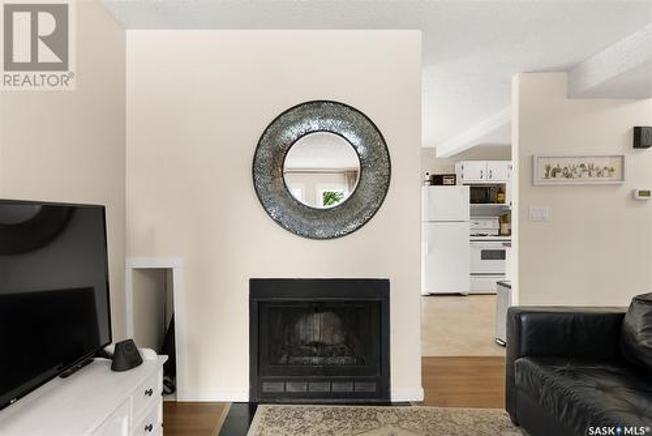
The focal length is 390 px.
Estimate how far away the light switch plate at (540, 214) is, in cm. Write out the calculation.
Opposite edges: (528, 214), (549, 214)
Real size ≈ 18.1 cm
Size in pixels = 549 - 528 = 21 px
Depth = focal length × real size / size in pixels = 390 × 18.1 / 21 = 336.1 cm
